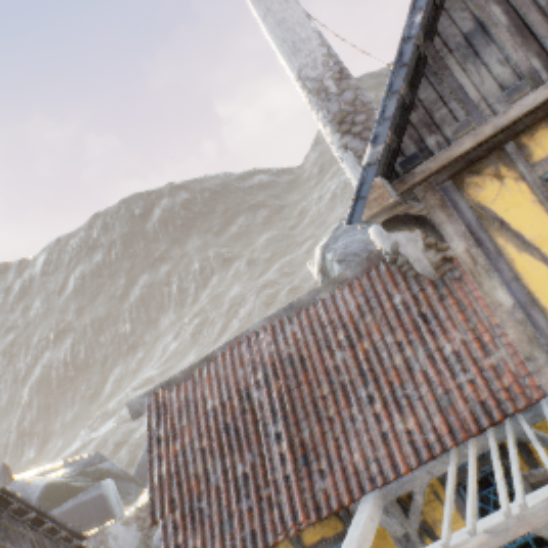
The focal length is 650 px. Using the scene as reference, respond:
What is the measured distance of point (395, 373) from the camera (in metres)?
10.4

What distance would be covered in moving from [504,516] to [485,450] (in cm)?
287

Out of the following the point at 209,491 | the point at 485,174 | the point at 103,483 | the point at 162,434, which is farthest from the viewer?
the point at 103,483

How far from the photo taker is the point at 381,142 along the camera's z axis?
558 cm

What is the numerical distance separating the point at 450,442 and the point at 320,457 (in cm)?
220

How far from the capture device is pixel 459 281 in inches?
414

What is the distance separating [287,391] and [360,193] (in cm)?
635

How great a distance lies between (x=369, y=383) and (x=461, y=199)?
5.03 meters

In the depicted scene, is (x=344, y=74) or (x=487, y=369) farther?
(x=344, y=74)

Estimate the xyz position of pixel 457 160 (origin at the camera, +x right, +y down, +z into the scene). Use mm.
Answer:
(1763, -1118, 6181)

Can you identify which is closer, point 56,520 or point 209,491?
point 209,491

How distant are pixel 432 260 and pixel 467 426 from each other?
110 inches

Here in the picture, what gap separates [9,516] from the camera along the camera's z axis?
14043 mm

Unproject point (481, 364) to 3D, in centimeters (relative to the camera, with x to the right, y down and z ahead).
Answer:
(297, 124, 953)

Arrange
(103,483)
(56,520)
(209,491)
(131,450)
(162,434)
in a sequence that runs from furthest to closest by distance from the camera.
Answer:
(131,450), (103,483), (56,520), (162,434), (209,491)

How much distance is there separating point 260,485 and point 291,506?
0.89 m

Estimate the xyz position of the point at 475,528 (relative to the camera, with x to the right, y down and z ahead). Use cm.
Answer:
(192, 236, 654)

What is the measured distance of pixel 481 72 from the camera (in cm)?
589

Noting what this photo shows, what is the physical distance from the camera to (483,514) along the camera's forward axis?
31.2ft

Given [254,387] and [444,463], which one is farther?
[254,387]

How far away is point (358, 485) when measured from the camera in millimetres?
9667

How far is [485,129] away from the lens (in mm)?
5879

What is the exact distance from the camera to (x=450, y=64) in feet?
19.6
